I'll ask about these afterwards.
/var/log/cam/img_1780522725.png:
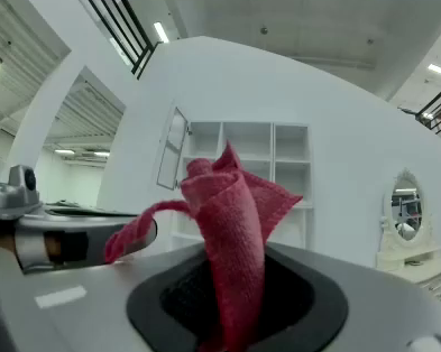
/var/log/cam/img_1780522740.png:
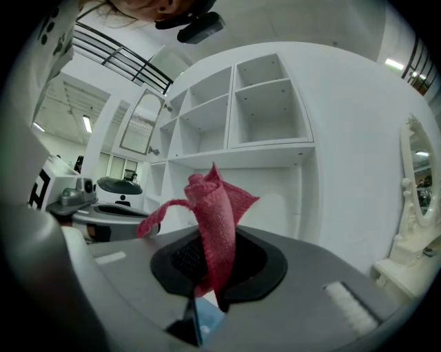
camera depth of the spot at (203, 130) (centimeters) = 77.1
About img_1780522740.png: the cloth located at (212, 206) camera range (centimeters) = 7.7
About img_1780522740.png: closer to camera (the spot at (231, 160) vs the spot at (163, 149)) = spot at (231, 160)
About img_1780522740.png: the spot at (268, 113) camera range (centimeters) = 51.0
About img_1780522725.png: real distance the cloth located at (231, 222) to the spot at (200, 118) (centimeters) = 164.7
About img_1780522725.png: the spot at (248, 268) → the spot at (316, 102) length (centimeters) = 177.5
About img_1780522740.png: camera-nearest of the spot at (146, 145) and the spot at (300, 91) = spot at (300, 91)
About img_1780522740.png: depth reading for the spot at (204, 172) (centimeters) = 71.2
